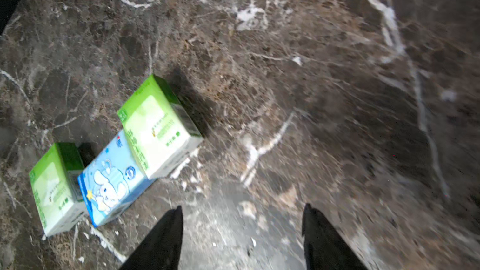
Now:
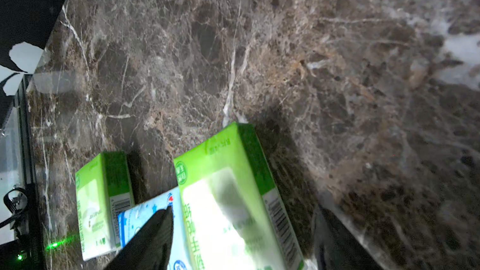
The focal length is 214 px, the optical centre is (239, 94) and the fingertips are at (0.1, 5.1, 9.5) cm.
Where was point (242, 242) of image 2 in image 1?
[162, 129]
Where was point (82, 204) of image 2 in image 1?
[40, 190]
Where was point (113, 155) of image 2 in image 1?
[66, 144]
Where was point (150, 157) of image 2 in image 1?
[98, 138]
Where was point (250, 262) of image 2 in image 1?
[168, 134]
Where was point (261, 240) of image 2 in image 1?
[172, 121]
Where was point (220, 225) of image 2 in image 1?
[149, 127]
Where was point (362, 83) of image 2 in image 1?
[212, 41]
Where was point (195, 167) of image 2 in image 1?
[131, 105]
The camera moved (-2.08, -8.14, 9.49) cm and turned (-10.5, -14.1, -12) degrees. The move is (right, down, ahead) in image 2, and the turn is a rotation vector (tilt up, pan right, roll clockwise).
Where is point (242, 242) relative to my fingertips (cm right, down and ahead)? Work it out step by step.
Same point in image 1: (162, 129)
Lens distortion: small
Corrected for the turn = (162, 129) rotated by (10.5, 14.1, 12) degrees = (217, 78)
Disparity in y = 78 - 242 = -164 px
Pixels from centre = 78 - 94 = -16 px
Depth = (focal length × move down - pixels from centre × move ahead) / disparity = (214 × (-8.14) - (-16) × 9.49) / (-164) = (-1741.96 - (-151.84)) / (-164) = -1590.12 / (-164) = 9.7 cm
Right of the camera ≈ 0.1 cm
Down from the camera ≈ 6.2 cm
From the fingertips = (right, down, depth) - fingertips = (0.1, 6.2, 9.7) - (0.1, 5.1, 9.5) = (0.0, 1.1, 0.2) cm
Between the fingers? maybe
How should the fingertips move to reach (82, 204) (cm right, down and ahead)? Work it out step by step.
Same point in image 1: (40, 190)
Lens distortion: small
Corrected for the turn = (40, 190) rotated by (10.5, 14.1, 12) degrees = (119, 105)
Disparity in y = 105 - 204 = -99 px
Pixels from centre = 105 - 94 = 11 px
Depth = (focal length × move down - pixels from centre × move ahead) / disparity = (214 × (-8.14) - 11 × 9.49) / (-99) = (-1741.96 - 104.39) / (-99) = -1846.35 / (-99) = 18.6 cm
Right of the camera ≈ -13.7 cm
Down from the camera ≈ 8.9 cm
From the fingertips = (right, down, depth) - fingertips = (-13.7, 8.9, 18.6) - (0.1, 5.1, 9.5) = (-13.8, 3.8, 9.1) cm
Between the fingers? no
